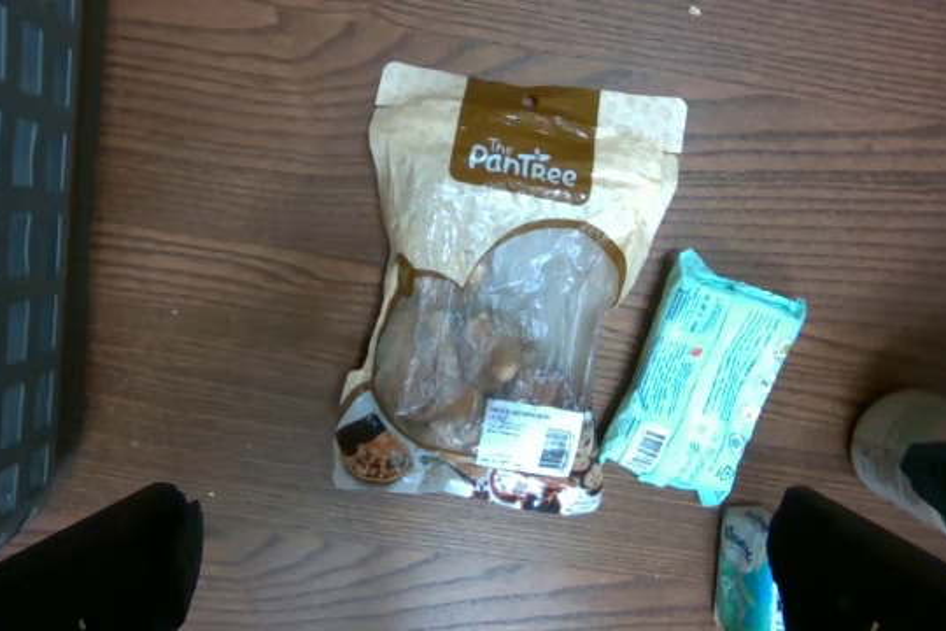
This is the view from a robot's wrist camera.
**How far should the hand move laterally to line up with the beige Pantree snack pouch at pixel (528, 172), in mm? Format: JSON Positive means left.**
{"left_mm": -30}

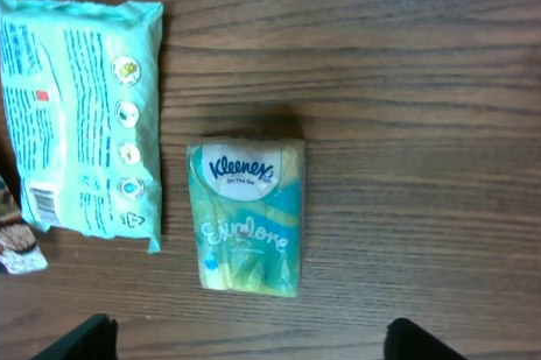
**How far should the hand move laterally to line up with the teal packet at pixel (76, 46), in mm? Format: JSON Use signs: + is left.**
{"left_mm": 80}

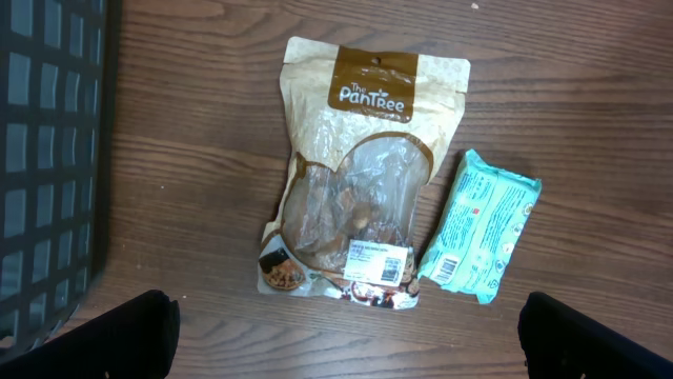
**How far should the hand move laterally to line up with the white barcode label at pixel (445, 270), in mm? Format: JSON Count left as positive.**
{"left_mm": -94}

